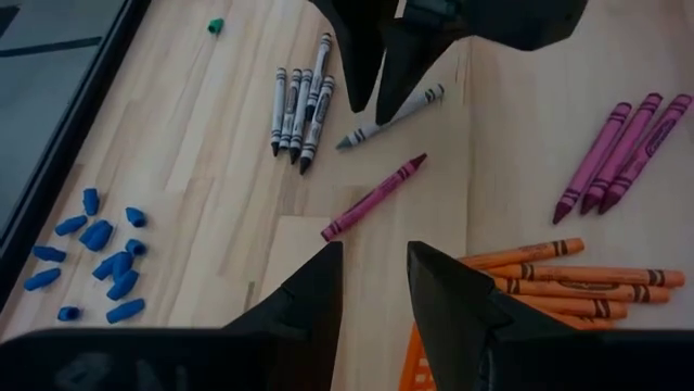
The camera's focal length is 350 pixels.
Give the distance from the end effector fingertips to the orange basket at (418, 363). (Unit: m) Reply in plain English.
The distance separating the orange basket from the fingertips is 0.118 m.
Moving forward 0.28 m along where it's aimed, does the hand stay short of the magenta crayon at (394, 180)?
Nope
How far off is the pink crayon at (599, 186) from the hand's fingertips? (Unit: m) Reply in plain English.
Distance from the claw tips to the pink crayon at (599, 186) is estimated at 0.168 m.
Up or down, and how much, to bring the fingers in line with the grey crayon at (420, 99) in the wrist camera picture? (Unit: m) Reply in plain English.
Relative to where the jaws point in the wrist view, the grey crayon at (420, 99) is 0.035 m up.
quick check: the magenta crayon at (394, 180) left or right of the tool tip
Reply in plain English.
In this image, the magenta crayon at (394, 180) sits on the gripper's right.
